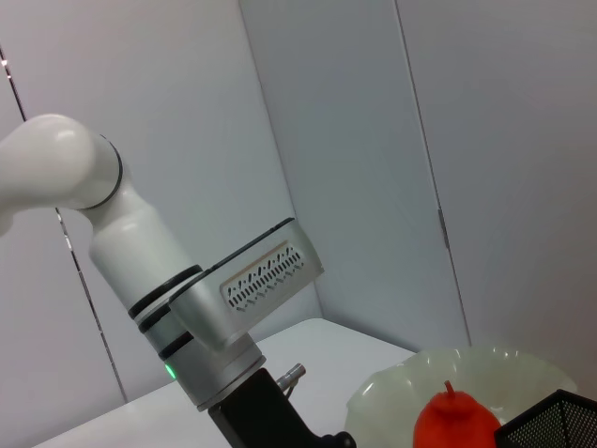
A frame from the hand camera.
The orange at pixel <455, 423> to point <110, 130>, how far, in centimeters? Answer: 62.5
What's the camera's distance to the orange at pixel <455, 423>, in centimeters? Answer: 51.4
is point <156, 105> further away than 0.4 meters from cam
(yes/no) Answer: yes
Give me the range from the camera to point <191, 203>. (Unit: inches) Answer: 36.1
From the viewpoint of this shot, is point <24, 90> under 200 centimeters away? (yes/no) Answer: yes
